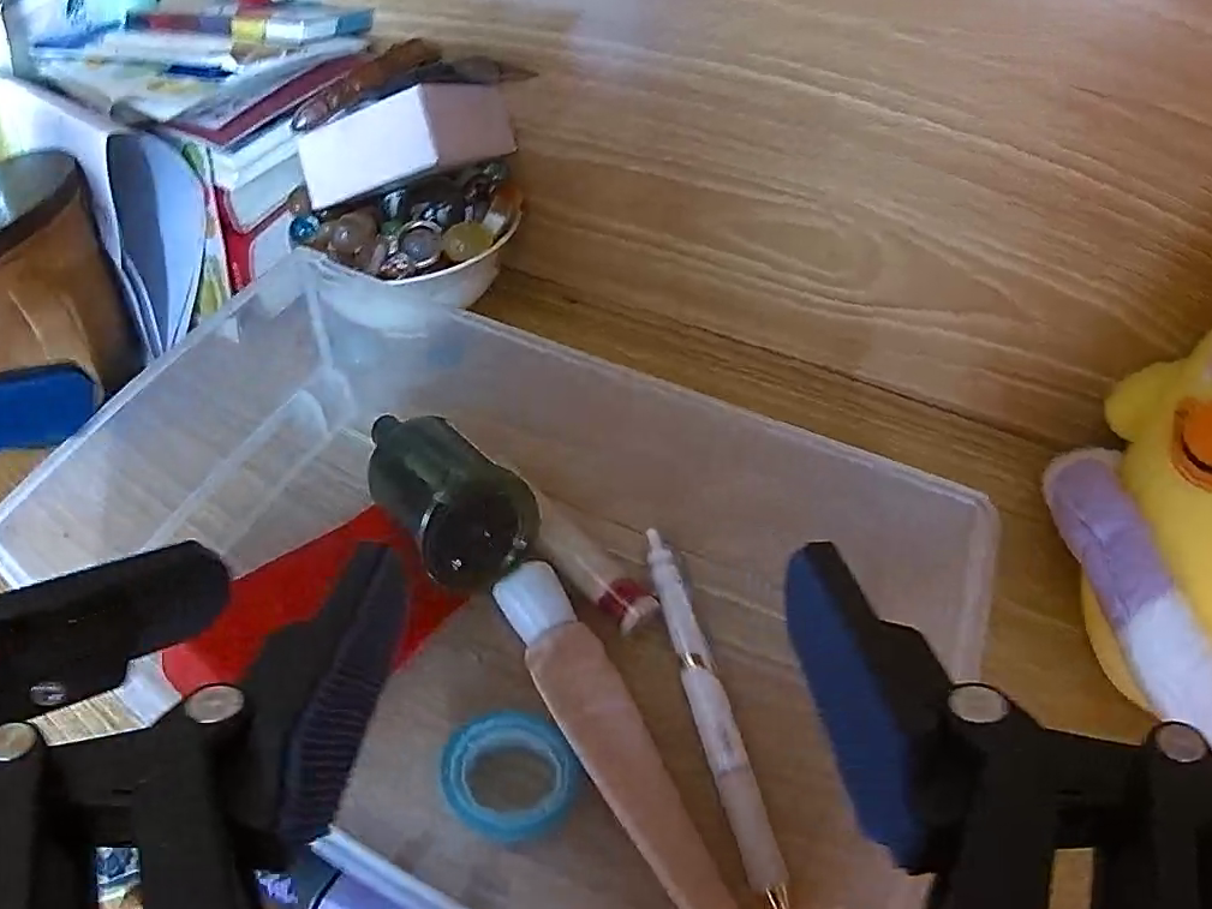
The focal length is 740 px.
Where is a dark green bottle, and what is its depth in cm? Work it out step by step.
Position in the image: (455, 503)
Edges: (403, 529), (490, 458)
Size in the image = sqrt((490 - 403)^2 + (529 - 458)^2) = 112 px
Actual size ≈ 3.4 cm
Distance = focal length * actual size / size in the image = 740 * 3.4 / 112 = 22.5 cm
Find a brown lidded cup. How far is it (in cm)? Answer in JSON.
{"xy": [17, 263], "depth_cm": 22.5}
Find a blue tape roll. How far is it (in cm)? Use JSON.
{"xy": [509, 779], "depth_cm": 19.6}
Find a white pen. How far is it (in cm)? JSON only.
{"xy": [720, 719], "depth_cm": 20.4}
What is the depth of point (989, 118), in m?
0.246
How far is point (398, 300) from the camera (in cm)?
25.3
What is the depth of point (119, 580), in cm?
9.3
